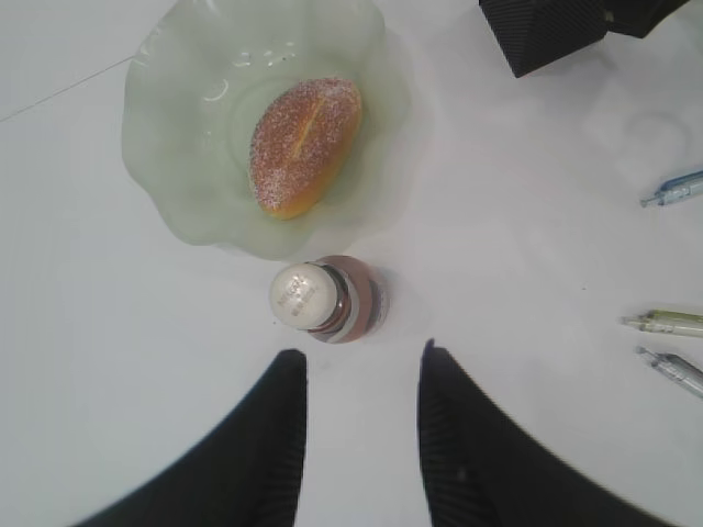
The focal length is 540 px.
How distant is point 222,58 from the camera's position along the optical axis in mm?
443

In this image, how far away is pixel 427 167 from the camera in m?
0.422

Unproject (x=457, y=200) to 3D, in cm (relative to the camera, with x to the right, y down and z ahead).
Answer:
(8.1, -3.4, 41.5)

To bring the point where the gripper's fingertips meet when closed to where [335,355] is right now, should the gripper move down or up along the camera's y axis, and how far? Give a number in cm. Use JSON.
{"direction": "down", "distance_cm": 5.4}

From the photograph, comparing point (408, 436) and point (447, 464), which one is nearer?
point (447, 464)

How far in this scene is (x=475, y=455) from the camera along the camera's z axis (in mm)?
78

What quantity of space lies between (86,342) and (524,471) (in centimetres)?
46.0

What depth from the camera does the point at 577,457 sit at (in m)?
0.381

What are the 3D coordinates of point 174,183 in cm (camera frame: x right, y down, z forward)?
(-13.7, -4.7, 41.9)

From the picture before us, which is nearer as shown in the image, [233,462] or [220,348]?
[233,462]

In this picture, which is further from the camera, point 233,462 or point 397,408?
point 397,408

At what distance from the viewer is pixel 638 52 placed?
403 millimetres

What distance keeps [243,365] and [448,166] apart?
0.225 metres

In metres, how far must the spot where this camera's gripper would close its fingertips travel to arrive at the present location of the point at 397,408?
0.301

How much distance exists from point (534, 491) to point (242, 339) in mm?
384

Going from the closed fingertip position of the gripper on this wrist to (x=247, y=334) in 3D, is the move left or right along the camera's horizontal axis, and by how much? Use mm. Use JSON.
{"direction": "left", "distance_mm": 86}

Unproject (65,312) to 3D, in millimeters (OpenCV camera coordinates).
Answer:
(-244, 57, 464)

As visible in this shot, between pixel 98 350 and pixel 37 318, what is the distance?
0.064 m

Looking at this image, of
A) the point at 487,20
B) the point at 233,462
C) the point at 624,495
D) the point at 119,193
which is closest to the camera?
the point at 233,462

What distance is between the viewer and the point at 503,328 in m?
0.399

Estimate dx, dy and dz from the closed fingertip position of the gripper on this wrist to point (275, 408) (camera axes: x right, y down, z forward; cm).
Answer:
(-1.5, -0.4, -3.0)

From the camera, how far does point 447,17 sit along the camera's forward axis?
0.433m

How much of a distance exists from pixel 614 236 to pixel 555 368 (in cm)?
10.4

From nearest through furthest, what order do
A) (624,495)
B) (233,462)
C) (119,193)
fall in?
(233,462) → (624,495) → (119,193)

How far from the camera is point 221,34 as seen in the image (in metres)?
0.431

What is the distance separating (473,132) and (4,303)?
0.424 metres

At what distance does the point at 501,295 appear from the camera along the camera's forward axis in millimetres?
401
